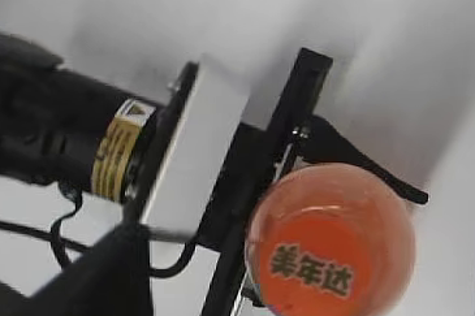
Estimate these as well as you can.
Relative to the camera, the cap near (319, 268) sits at a depth of 16.4 centimetres.
